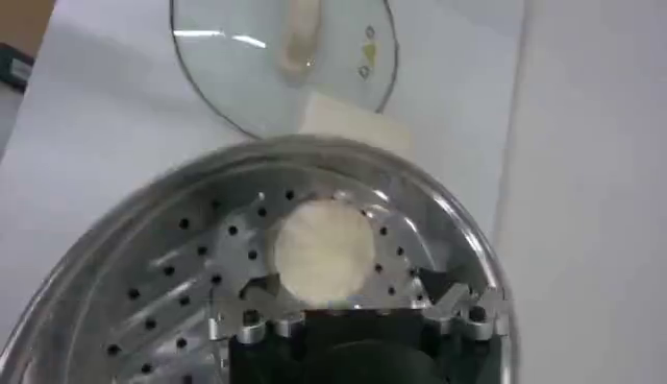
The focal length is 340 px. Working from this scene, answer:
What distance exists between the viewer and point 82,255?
6.07 inches

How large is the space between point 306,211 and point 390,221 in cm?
8.0

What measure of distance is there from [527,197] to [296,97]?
0.373m

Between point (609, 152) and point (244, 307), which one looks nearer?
point (244, 307)

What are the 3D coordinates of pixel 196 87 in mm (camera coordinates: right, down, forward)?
(-159, -125, 385)

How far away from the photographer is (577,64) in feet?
1.816

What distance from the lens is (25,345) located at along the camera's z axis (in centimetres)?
14.6

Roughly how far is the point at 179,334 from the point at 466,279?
0.673ft

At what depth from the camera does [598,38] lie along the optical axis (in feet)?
1.863

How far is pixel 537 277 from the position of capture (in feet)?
1.640

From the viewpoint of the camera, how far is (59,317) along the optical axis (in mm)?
188

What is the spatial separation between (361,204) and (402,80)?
26.9cm

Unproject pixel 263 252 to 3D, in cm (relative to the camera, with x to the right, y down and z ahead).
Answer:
(-5.4, 4.0, 25.1)

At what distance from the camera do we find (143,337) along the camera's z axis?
0.722 ft

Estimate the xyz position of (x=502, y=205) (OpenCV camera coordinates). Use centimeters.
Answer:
(25.4, 1.2, 51.4)

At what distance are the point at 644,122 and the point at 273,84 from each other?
2.137 ft

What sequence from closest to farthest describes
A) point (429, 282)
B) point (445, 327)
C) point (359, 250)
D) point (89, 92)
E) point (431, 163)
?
point (445, 327), point (429, 282), point (359, 250), point (89, 92), point (431, 163)

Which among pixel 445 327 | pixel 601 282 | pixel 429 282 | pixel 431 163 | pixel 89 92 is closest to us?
pixel 445 327

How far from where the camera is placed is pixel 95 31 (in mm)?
357

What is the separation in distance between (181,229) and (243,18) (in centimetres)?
29.4

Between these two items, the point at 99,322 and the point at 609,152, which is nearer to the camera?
the point at 99,322

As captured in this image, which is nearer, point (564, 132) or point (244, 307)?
point (244, 307)

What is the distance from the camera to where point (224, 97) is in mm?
392
